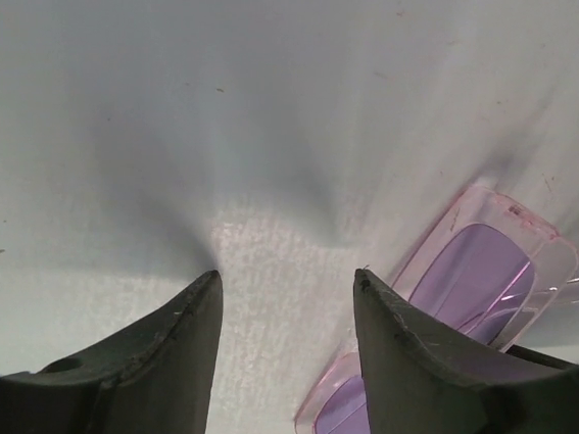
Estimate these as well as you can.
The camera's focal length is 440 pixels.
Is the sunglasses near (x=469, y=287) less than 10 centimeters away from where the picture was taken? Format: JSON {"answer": false}
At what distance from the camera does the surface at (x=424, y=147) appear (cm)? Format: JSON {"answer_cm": 14.4}
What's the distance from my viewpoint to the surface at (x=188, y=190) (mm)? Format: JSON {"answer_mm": 131}
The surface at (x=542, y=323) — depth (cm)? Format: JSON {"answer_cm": 21.9}
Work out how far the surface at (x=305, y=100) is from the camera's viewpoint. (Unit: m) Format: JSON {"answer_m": 0.125}
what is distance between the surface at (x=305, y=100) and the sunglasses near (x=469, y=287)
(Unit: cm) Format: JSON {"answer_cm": 11.4}
